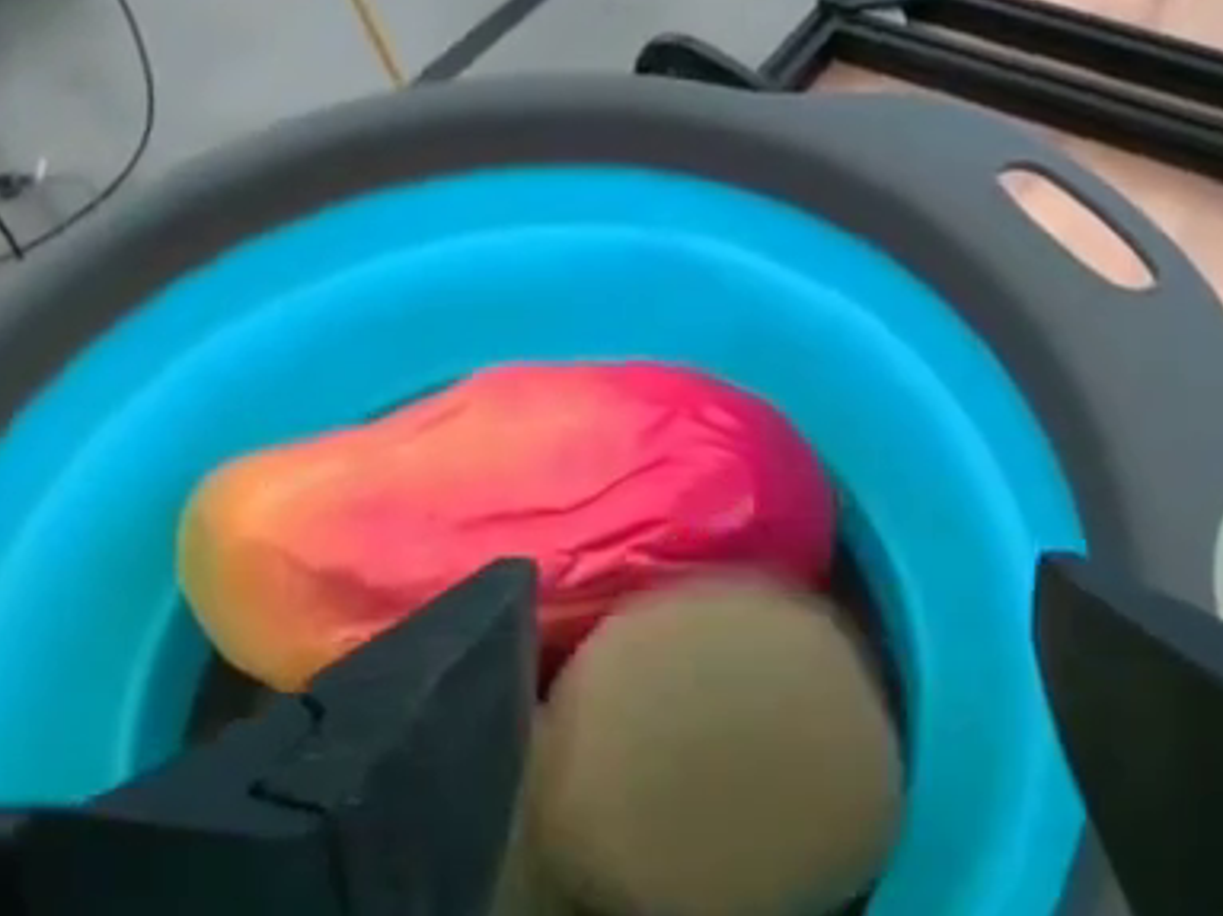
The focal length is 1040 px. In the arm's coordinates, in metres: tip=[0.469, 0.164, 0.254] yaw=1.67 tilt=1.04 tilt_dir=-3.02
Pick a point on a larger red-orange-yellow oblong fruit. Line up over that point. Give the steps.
Larger red-orange-yellow oblong fruit: pixel (624, 473)
Spot straight below the gripper: (772, 740)
Gap right in the image ≈ -0.022 m
Gap up in the image ≈ 0.048 m
Image right, in the arm's axes = (cos(yaw), sin(yaw)) = (cos(1.67), sin(1.67)) = (-0.099, 0.995)
Image up, in the arm's axes = (-sin(yaw), cos(yaw)) = (-0.995, -0.099)
Move = gap right × image right + gap up × image up = -0.022 × (-0.099, 0.995) + 0.048 × (-0.995, -0.099) = (-0.046, -0.027) m
Target = tip + move = (0.469, 0.164) + (-0.046, -0.027) = (0.423, 0.137) m
Length of the move = √((-0.046)² + (-0.027)²) = 0.053 m
Lined up before moving (within 0.02 m)? 0.053 ≥ 0.02, so no
